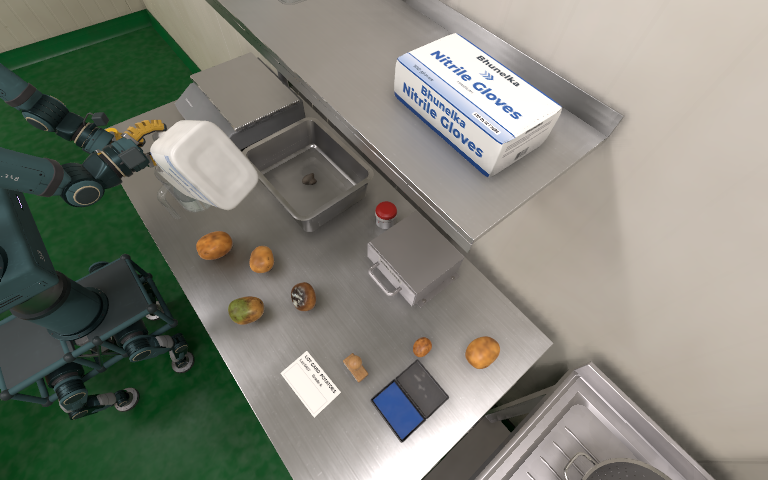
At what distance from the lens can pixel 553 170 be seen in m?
0.515

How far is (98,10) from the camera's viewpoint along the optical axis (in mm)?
2814

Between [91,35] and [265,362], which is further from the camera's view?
[91,35]

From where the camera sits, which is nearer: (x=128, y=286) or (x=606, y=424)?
(x=606, y=424)

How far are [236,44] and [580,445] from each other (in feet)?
6.500

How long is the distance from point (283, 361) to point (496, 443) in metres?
1.000

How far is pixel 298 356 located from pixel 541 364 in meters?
0.709

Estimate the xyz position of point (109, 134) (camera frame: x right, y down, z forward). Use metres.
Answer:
(-0.712, -0.274, 0.946)

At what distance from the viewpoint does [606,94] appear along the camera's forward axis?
20.76 inches

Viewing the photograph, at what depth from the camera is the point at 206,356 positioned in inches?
67.78

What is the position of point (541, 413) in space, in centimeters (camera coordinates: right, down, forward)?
(35.5, 39.1, 82.2)

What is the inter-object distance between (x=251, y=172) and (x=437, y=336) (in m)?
0.581

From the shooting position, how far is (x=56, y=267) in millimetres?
1922

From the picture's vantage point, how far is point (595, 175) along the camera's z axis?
610mm

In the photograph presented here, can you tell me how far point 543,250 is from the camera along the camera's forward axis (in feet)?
2.652

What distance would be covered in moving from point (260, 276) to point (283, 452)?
42.0 cm

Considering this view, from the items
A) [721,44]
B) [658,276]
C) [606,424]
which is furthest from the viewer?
[606,424]

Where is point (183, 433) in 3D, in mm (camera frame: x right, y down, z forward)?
(-856, 826, 1556)

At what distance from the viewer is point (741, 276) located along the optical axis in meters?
0.516

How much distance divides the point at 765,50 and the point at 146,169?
136.6 cm

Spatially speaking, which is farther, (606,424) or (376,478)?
(606,424)

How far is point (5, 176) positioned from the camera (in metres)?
0.604

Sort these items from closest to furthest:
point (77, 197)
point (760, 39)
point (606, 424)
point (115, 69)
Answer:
1. point (760, 39)
2. point (77, 197)
3. point (606, 424)
4. point (115, 69)
